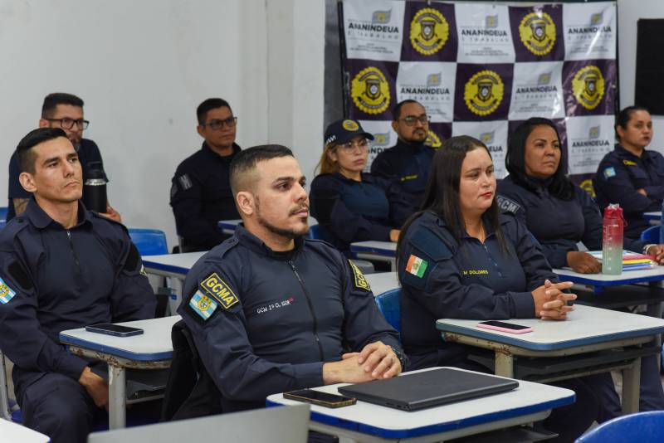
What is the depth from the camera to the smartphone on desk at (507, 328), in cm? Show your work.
Opposite edges: (478, 322), (532, 331)
Physical size across the view ~ 17.1 cm
Size in the image = sqrt((532 - 478)**2 + (331 - 322)**2) = 55 px
Focal length ~ 960 px
Depth = focal length * physical size / size in the image = 960 * 17.1 / 55 = 298.5 cm
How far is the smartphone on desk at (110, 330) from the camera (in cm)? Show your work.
Opposite edges: (86, 326), (142, 334)
Physical size across the view ~ 17.3 cm
Size in the image = sqrt((142 - 86)**2 + (334 - 326)**2) = 57 px
Depth = focal length * physical size / size in the image = 960 * 17.3 / 57 = 291.4 cm
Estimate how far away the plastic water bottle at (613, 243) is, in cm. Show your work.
Opposite edges: (613, 203), (612, 275)
Physical size across the view ~ 29.5 cm
Size in the image = sqrt((613 - 612)**2 + (275 - 203)**2) = 72 px
Depth = focal length * physical size / size in the image = 960 * 29.5 / 72 = 393.3 cm
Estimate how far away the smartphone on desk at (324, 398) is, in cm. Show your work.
Opposite edges: (287, 392), (352, 404)
Physical size across the view ~ 14.9 cm
Size in the image = sqrt((352 - 287)**2 + (404 - 392)**2) = 66 px
Depth = focal length * physical size / size in the image = 960 * 14.9 / 66 = 216.7 cm
